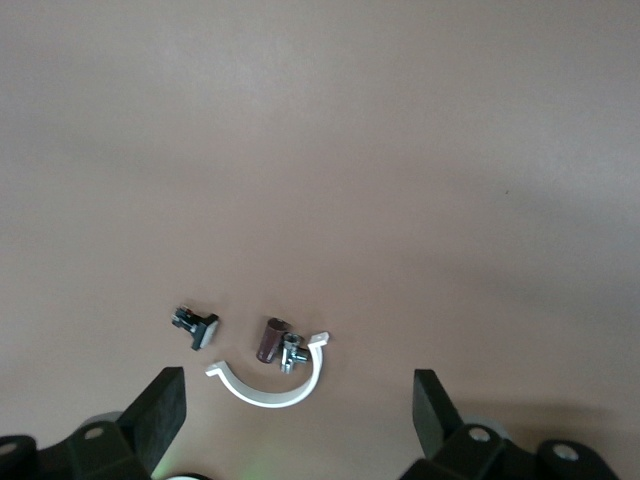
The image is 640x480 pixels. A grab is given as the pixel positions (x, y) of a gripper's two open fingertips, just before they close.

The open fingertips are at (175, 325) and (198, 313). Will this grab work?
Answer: No

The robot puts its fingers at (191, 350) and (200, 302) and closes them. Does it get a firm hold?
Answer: Yes

